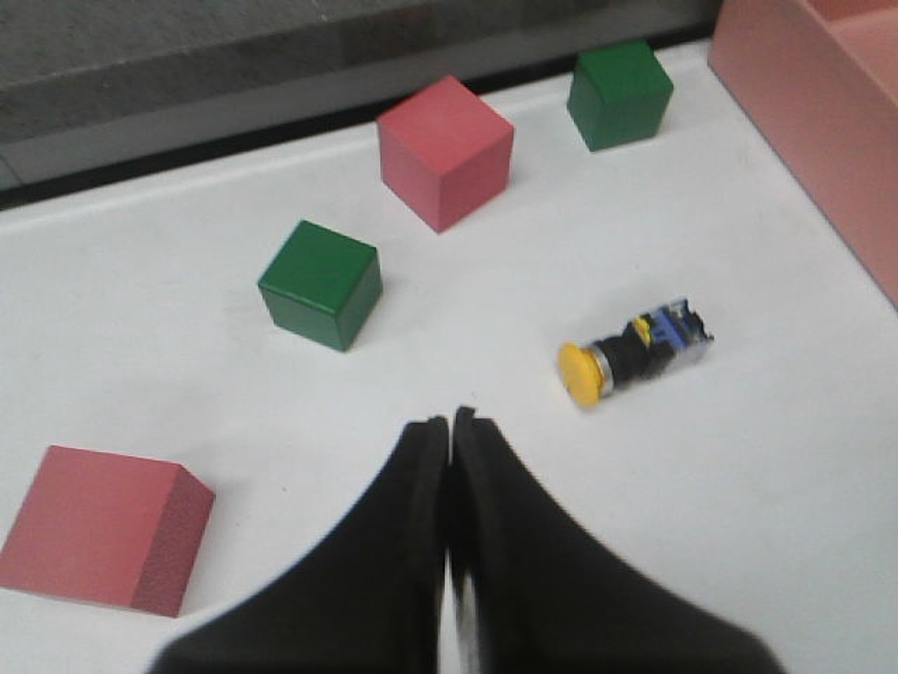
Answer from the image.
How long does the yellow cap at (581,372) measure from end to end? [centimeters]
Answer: 3.5 centimeters.
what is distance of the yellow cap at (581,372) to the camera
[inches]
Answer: 14.2 inches.
